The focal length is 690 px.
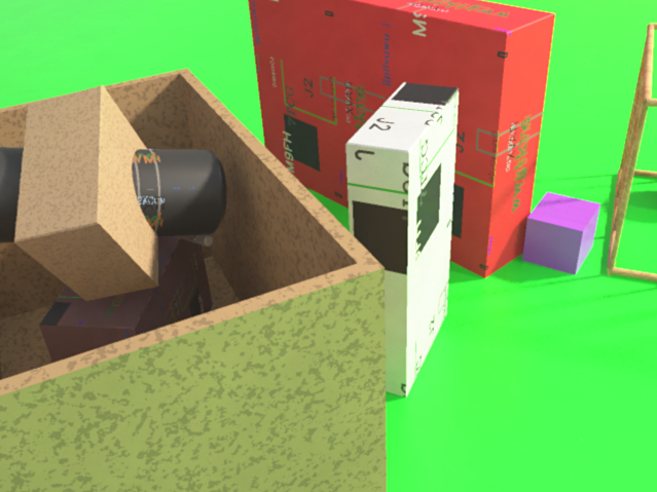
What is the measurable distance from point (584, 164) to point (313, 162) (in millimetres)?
276

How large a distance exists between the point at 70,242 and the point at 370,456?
0.18m

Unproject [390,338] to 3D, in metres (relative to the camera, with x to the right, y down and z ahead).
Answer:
(0.038, 0.058, 0.435)

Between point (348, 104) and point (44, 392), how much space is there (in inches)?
16.21

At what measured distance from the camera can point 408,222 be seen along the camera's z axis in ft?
1.25

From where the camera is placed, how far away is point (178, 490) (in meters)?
0.30

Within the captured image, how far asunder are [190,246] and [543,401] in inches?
10.19

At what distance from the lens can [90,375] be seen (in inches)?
9.92

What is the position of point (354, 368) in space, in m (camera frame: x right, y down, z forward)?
(0.012, 0.056, 0.314)

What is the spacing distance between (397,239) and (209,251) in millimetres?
253

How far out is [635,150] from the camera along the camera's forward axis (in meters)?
0.50

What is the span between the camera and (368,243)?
402 millimetres

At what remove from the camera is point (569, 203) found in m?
0.57

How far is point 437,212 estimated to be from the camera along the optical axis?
17.25 inches

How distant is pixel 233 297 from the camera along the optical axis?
552mm

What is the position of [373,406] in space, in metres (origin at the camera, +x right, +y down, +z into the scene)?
(0.022, 0.077, 0.334)

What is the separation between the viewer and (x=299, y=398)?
1.010 ft
